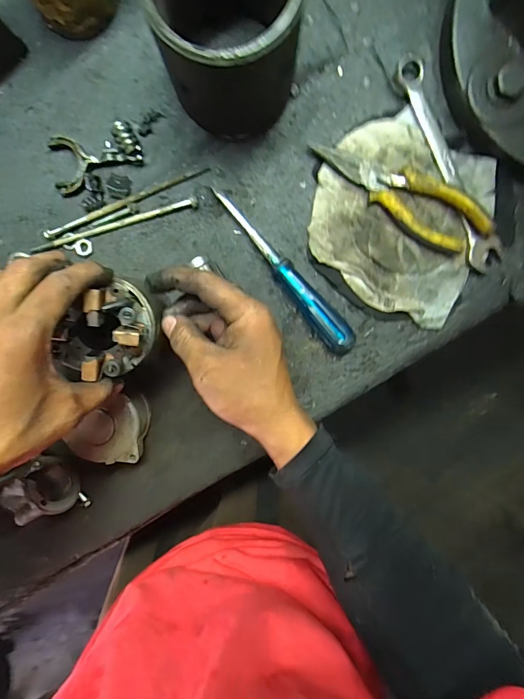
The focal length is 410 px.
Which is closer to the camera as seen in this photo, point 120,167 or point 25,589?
point 120,167

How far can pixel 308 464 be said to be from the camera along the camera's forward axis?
0.289 m

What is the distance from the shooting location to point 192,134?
393 mm

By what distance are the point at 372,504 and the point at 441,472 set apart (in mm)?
1232

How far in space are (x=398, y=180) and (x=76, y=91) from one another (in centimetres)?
31.2

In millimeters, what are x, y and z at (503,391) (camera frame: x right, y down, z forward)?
(788, 137, 1345)

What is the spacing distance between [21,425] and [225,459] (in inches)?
9.11

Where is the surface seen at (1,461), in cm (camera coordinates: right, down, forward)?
(-15.0, 6.5, 23.6)

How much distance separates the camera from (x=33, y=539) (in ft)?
1.459

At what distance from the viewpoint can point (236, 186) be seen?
0.401 meters

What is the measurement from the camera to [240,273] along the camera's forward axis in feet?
1.341

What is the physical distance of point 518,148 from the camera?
1.186 ft

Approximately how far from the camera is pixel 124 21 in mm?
381

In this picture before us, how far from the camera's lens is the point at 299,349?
41.9 cm

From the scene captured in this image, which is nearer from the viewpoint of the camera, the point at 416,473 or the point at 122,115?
the point at 122,115

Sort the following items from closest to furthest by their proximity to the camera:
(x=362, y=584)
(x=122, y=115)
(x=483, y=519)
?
(x=362, y=584)
(x=122, y=115)
(x=483, y=519)

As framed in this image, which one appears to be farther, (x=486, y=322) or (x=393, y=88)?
(x=486, y=322)

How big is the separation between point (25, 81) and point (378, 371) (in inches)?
17.26

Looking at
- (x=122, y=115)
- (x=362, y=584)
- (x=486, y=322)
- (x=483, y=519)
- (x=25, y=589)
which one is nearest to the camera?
(x=362, y=584)

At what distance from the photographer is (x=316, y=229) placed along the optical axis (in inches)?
15.59

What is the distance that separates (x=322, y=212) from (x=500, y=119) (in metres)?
0.169

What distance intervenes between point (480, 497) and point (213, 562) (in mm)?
1273

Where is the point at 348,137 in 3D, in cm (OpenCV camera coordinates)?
(8.1, -19.9, 38.8)
